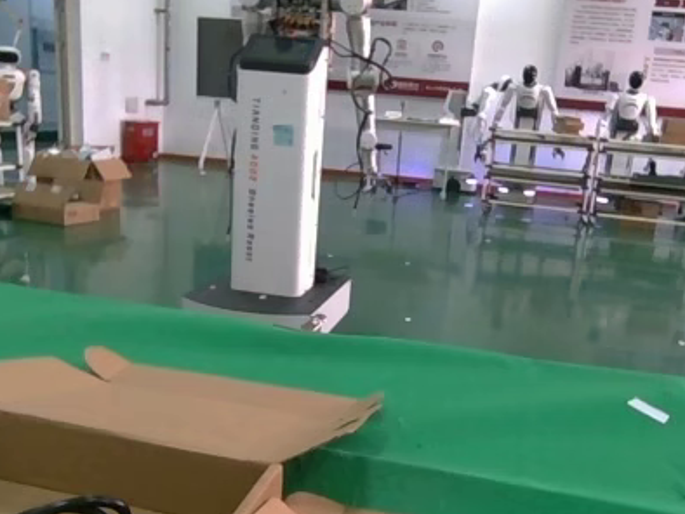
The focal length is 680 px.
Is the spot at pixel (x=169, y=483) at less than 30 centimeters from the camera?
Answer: No.
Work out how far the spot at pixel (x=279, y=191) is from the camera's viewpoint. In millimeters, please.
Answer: 2597 millimeters.
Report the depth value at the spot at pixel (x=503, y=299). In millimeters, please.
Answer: 3670 millimeters.
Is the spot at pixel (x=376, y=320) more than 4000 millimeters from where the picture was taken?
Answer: No.
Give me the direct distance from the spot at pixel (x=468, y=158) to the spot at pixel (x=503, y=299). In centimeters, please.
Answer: 288.1 centimeters.
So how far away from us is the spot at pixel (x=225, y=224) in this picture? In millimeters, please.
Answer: 5067 millimeters.
